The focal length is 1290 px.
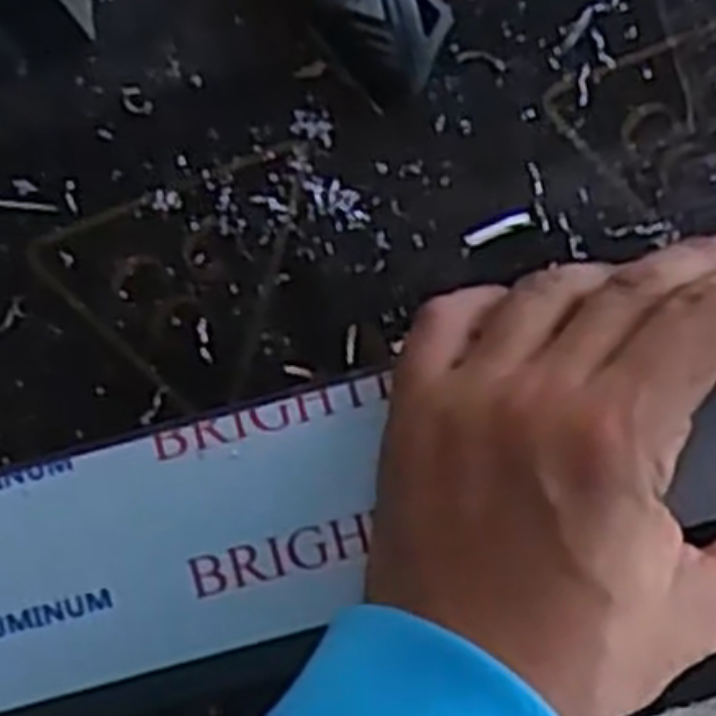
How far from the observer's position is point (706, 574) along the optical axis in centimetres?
31.9

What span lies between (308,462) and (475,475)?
57 millimetres

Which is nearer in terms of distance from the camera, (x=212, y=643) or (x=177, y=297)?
(x=212, y=643)

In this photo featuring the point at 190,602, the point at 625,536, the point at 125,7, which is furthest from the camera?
the point at 125,7

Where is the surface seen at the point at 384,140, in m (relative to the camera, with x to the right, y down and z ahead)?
(0.008, -0.068, 0.408)

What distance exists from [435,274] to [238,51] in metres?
0.092

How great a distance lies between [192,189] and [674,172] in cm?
15.2

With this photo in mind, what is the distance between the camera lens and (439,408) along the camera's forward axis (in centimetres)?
32.5

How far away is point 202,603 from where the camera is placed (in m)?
0.350

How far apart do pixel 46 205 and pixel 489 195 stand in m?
0.138

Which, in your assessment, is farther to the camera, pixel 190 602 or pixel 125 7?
pixel 125 7

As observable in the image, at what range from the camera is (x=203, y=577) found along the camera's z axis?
349 mm

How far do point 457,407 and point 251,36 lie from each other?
0.489 ft

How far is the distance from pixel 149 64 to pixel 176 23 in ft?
0.048

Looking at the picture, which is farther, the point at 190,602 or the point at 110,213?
the point at 110,213

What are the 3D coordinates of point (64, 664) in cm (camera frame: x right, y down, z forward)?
(-8.1, 8.4, 34.6)

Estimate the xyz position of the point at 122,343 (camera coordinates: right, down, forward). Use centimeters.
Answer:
(-7.4, -0.5, 40.3)

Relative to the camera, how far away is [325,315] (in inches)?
16.11

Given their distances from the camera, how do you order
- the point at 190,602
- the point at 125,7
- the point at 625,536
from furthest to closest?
the point at 125,7 > the point at 190,602 > the point at 625,536

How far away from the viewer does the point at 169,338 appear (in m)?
0.404

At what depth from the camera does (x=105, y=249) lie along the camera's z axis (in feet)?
1.317

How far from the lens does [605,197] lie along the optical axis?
16.38 inches

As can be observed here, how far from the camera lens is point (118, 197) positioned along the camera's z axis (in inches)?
15.78
